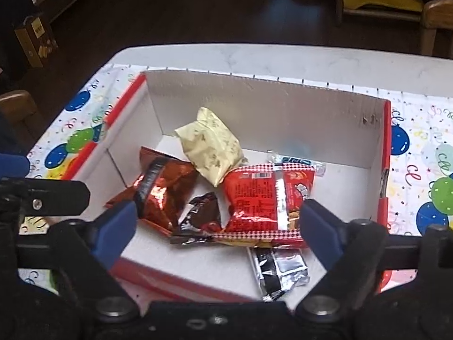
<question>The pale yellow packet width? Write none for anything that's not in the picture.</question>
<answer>It measures about 0.068 metres.</answer>
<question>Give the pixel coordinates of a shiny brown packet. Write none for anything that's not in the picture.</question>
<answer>(163, 186)</answer>
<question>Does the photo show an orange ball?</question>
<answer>No</answer>
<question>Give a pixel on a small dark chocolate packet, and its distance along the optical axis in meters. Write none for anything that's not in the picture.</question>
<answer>(200, 217), 0.330 metres</answer>
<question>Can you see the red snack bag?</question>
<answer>Yes</answer>
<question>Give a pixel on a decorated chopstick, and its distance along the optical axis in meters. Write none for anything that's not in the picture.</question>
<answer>none</answer>
